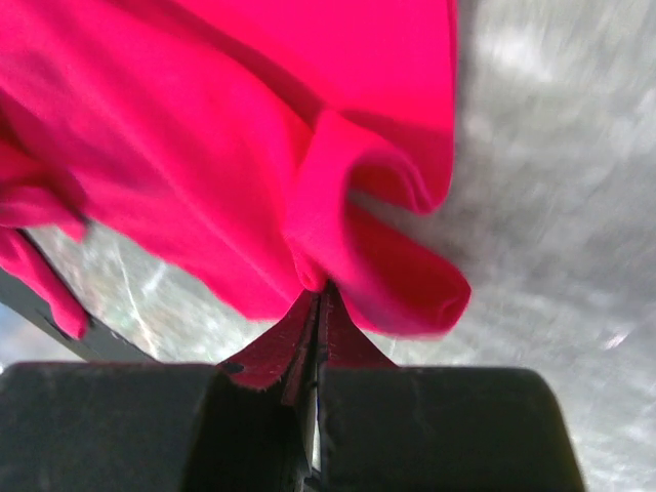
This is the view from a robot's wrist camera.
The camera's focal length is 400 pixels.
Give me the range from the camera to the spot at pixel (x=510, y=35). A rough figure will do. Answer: 4 in
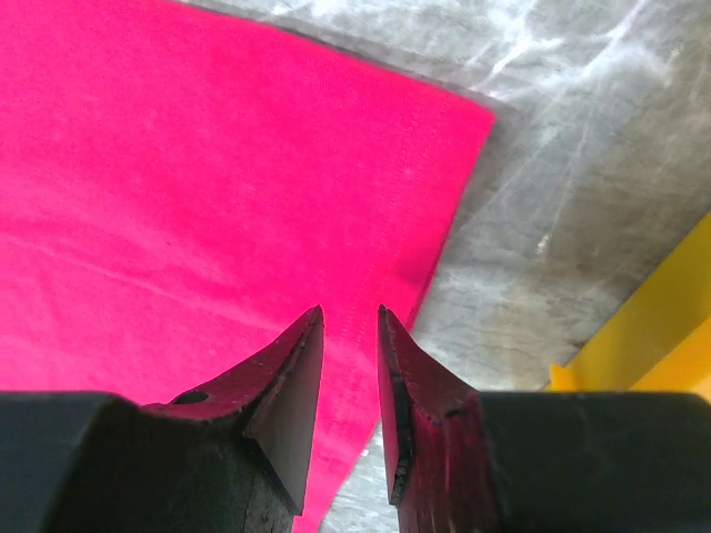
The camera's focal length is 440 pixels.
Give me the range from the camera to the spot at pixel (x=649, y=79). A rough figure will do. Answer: 5 in
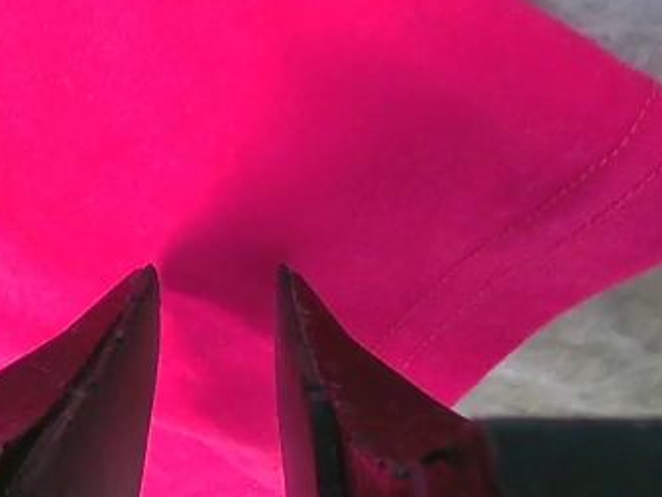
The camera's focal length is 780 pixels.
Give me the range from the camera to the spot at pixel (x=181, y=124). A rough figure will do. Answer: 5 in
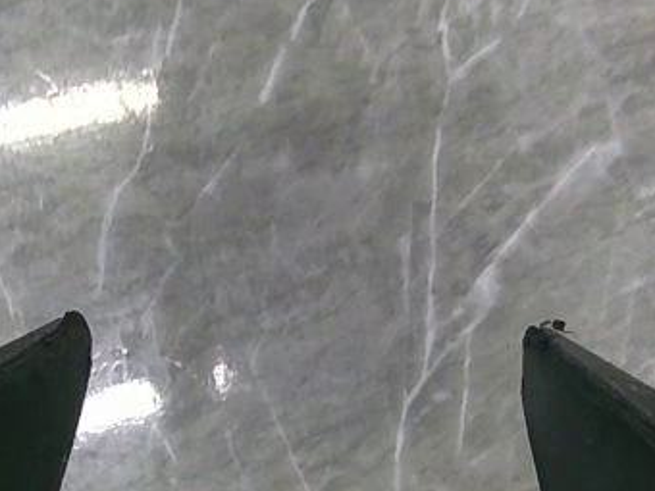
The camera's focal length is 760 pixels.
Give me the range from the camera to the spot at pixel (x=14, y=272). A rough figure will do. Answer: 12 in
